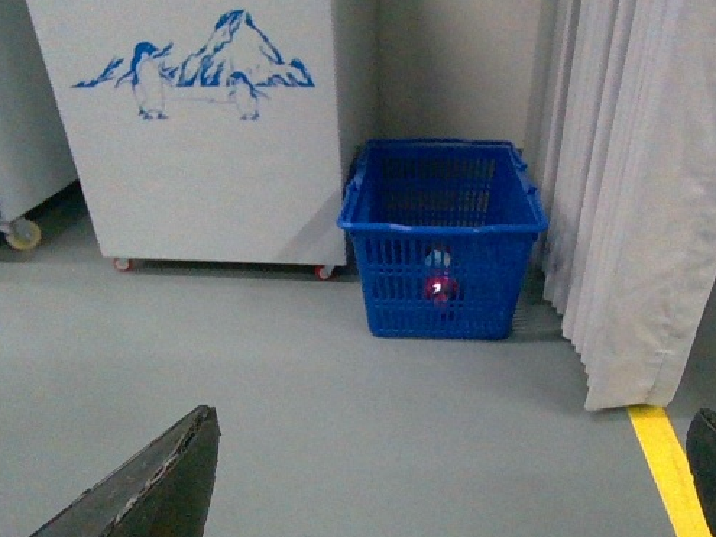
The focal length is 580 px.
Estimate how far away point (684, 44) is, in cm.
59.9
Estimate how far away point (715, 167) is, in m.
0.659
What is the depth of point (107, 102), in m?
0.963
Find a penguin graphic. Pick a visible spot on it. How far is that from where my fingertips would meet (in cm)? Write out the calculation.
Where the fingertips would meet: pixel (446, 428), depth ≈ 10.0 cm
Penguin graphic: pixel (148, 78), depth ≈ 93.9 cm
Ahead = object depth − fingertip depth = 93.9 − 10.0 = 83.9 cm
Right of the fingertips ≈ -42.3 cm
Down from the fingertips ≈ -38.4 cm
Distance = √(ahead² + right² + down²) = √(83.9² + (-42.3)² + (-38.4)²) = 101.5 cm
